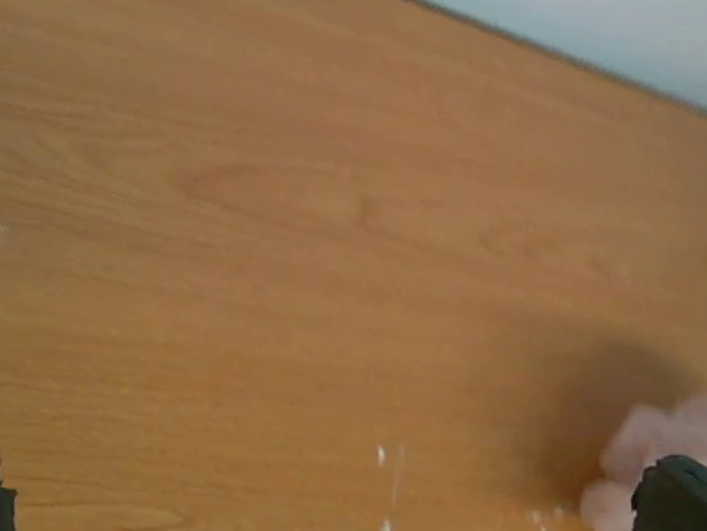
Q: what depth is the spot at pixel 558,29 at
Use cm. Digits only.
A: 60.4
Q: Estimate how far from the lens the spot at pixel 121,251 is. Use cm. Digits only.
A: 33.8
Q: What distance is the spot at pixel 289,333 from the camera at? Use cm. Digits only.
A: 36.5
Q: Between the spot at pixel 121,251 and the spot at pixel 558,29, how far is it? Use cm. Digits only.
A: 43.7
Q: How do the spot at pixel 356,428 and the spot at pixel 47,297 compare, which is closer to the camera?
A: spot at pixel 47,297
